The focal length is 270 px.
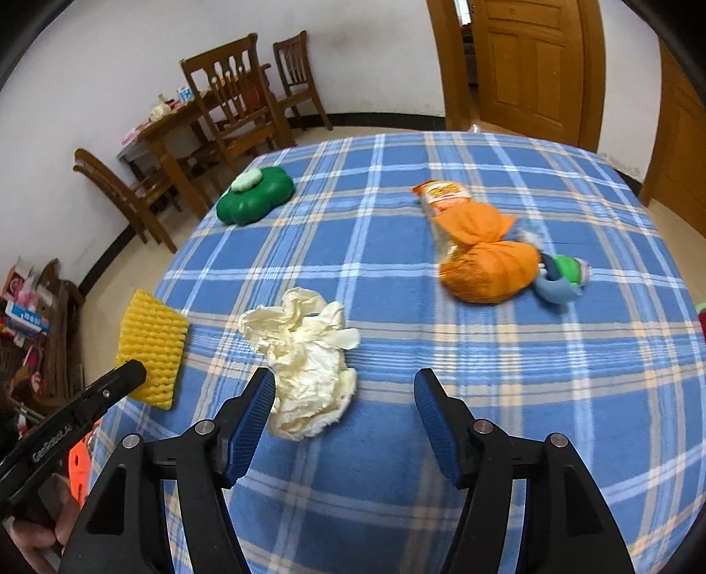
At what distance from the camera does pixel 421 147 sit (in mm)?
285

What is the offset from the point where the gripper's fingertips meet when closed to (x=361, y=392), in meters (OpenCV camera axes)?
(0.006, 0.012, 0.013)

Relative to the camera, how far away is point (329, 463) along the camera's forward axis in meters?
0.12

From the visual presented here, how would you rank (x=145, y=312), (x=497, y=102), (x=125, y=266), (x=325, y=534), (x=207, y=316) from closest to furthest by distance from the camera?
(x=325, y=534)
(x=145, y=312)
(x=207, y=316)
(x=497, y=102)
(x=125, y=266)

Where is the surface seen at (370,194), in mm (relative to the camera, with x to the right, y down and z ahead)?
(22, -102, 244)

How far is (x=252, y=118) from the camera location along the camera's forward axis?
1045 millimetres

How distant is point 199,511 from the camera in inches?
1.66

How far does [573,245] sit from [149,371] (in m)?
0.33

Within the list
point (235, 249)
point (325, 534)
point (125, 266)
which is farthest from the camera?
point (125, 266)

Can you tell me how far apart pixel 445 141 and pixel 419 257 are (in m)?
0.21

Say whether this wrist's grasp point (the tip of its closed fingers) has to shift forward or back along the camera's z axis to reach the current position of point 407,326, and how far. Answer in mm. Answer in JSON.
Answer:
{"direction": "forward", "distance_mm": 29}

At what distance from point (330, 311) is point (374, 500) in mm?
99

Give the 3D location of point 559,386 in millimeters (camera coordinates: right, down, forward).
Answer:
(116, 46, 110)

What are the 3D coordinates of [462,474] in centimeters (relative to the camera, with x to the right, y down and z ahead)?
(3.2, 4.8, 6.0)

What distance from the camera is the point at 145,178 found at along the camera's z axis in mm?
1344

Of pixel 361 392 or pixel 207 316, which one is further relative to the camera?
pixel 207 316

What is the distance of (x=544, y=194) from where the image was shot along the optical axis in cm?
19.4

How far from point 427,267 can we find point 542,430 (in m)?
0.13

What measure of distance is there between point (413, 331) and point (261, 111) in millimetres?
1401

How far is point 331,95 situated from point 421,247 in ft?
7.04

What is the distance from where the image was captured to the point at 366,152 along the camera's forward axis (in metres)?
0.31

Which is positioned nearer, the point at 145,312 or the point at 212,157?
the point at 145,312

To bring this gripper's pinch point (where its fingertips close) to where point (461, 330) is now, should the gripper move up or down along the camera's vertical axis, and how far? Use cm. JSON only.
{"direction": "up", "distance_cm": 2.0}

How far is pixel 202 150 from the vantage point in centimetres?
118.7

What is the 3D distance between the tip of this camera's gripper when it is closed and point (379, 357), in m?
0.03

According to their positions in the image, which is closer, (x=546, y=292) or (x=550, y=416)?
(x=550, y=416)

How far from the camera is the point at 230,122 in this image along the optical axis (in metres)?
0.98
